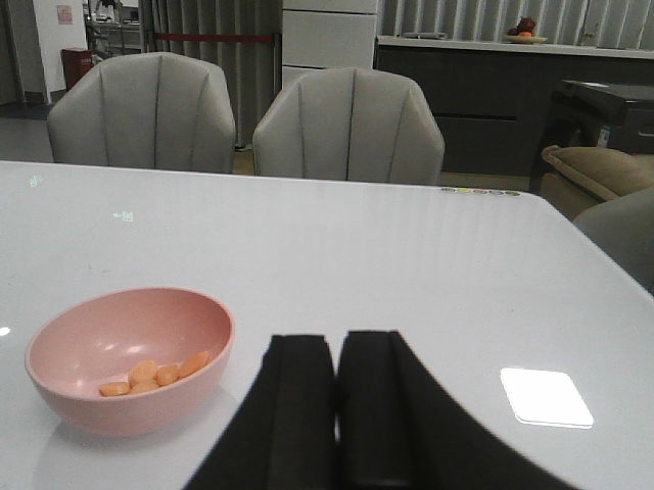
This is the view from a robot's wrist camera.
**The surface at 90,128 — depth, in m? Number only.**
1.288

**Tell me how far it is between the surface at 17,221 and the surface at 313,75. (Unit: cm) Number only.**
83.5

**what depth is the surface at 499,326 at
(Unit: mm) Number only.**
495

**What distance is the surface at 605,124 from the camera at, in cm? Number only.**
159.1

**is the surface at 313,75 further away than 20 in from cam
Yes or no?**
Yes.

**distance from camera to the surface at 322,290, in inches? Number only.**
21.3

